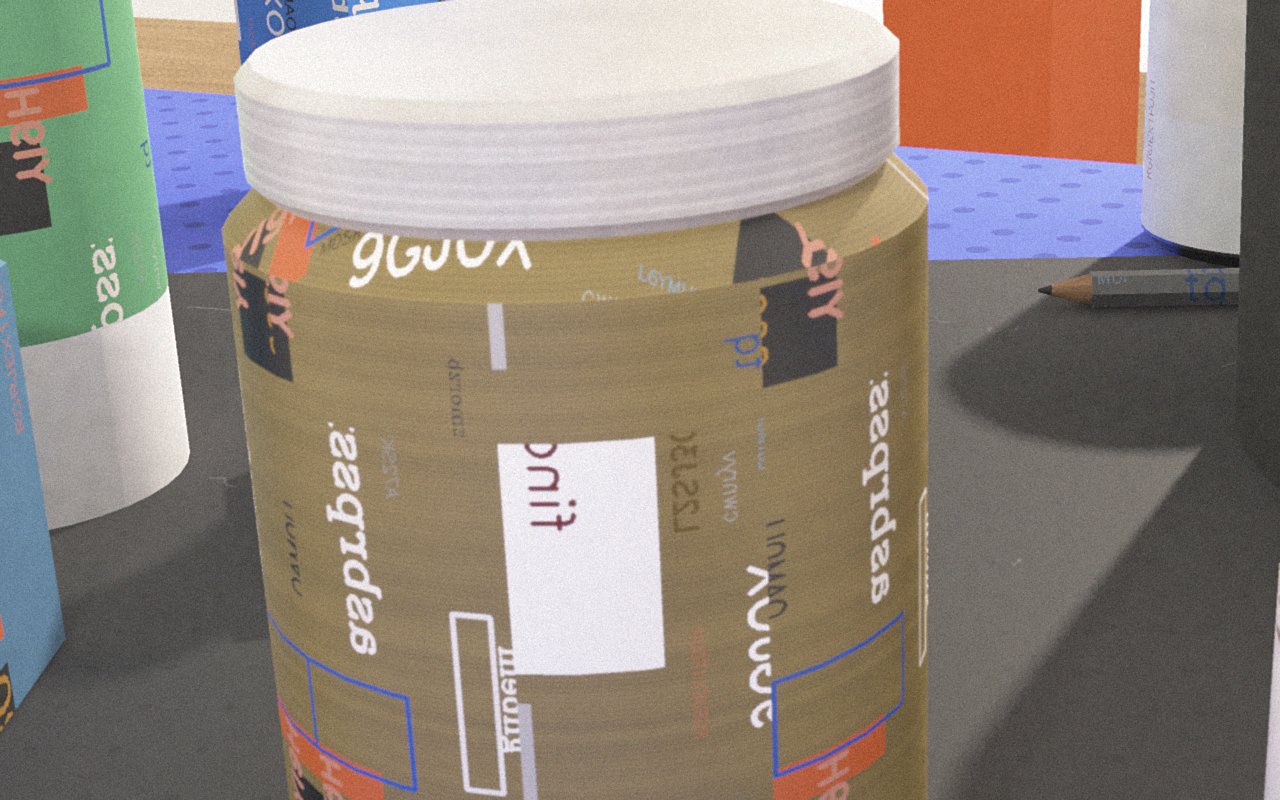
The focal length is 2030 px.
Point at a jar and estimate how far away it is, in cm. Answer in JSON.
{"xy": [588, 401], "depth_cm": 21.2}
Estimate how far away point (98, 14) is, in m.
0.408
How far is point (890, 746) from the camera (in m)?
0.247
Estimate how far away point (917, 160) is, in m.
0.703
